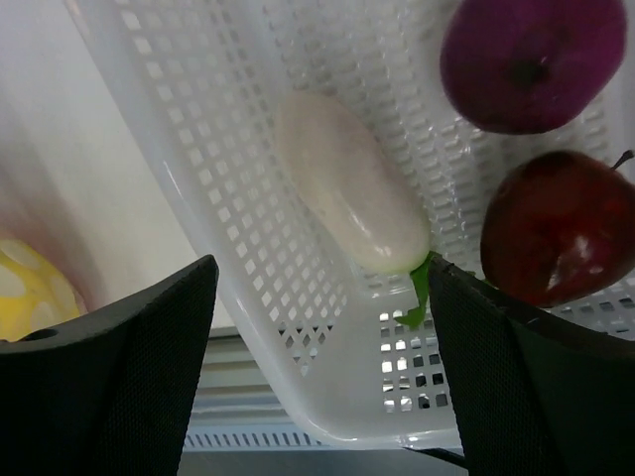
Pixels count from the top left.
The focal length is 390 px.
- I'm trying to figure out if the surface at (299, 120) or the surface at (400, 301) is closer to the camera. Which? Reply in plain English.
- Comparing the surface at (299, 120) and the surface at (400, 301), the smaller distance from the camera belongs to the surface at (299, 120).
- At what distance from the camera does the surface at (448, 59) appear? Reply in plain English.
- In camera coordinates, the surface at (448, 59) has a depth of 19.2 cm.
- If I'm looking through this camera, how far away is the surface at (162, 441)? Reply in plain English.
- Along the camera's viewing axis, the surface at (162, 441) is 9.7 cm out.
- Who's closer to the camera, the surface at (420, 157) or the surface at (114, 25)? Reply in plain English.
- Of the two, the surface at (420, 157) and the surface at (114, 25), the one nearest the camera is the surface at (114, 25).
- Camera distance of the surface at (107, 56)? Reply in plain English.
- The camera sees the surface at (107, 56) at a depth of 17.2 cm.
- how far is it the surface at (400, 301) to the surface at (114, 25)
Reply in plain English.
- A string stretched from the surface at (400, 301) to the surface at (114, 25) would measure 25.8 cm.
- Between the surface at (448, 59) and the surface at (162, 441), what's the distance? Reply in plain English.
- Between the surface at (448, 59) and the surface at (162, 441), the distance is 20.1 cm.
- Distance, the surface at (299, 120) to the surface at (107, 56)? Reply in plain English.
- In the real scene, the surface at (299, 120) and the surface at (107, 56) are separated by 10.3 cm, point to point.
